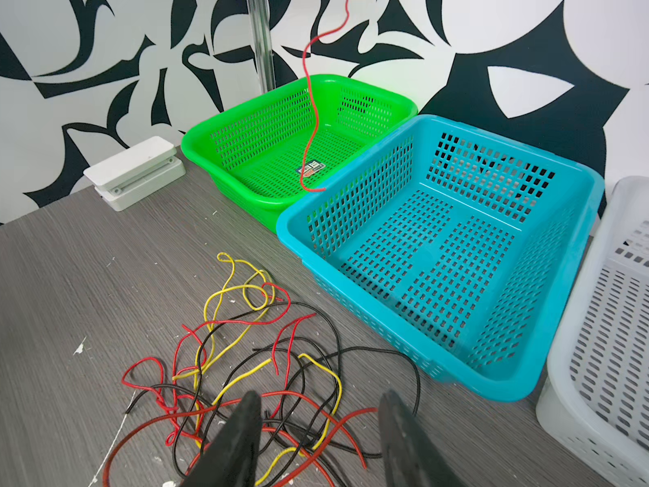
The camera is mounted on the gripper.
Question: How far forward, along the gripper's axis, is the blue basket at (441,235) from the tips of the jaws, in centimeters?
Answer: Around 32.0 centimeters forward.

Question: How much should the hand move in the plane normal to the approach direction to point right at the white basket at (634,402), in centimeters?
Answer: Go 31.1 centimeters right and 16.7 centimeters down.

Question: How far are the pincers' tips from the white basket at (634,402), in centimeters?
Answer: My estimate: 37.3 centimeters.

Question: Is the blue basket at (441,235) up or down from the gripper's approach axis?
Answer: Shift down.

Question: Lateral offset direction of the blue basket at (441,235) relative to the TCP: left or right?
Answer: Hmm, right.

